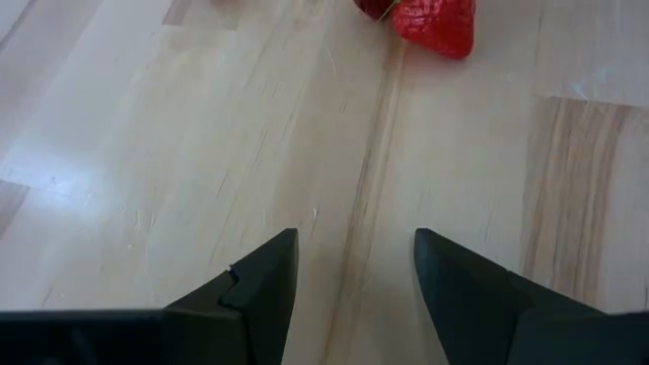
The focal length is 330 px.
**Estimate depth: the strawberry at (436, 25). Answer in mm. Roughly is fine. Answer in a sentence.**
The depth is 119mm.

**Distance from camera: which is greater, the surface at (473, 335) or the surface at (50, 75)? Tell me briefly.**
Farther: the surface at (50, 75)

**What is the depth value of the surface at (558, 43), in mm? Roughly is fine. Tell me briefly.**
Somewhere near 131mm.

**What is the distance between the surface at (300, 269) and the strawberry at (436, 25), measured point to point, in mm? Roughly is fine. Tell me briefly.**
Around 100mm, point to point.

**How far apart, point to point, are the surface at (505, 113) and the surface at (473, 335), in mm? Roughly is fine. Tell me briefly.**
Just about 88mm.

**From the camera, how far is the surface at (60, 248), in mm? Roughly is fine. Answer in a sentence.**
That's 131mm.

**please estimate depth for the surface at (505, 113)
Answer in mm. Roughly is fine. Tell me briefly.**
Estimated at 124mm.

